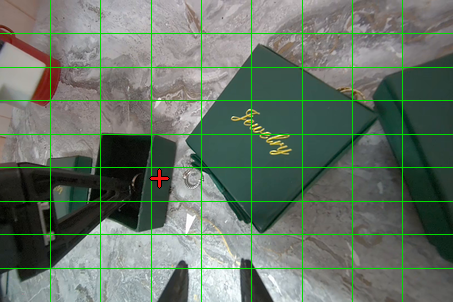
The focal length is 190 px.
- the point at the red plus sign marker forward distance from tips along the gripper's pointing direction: 89 millimeters
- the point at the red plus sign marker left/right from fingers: left: 55 millimeters
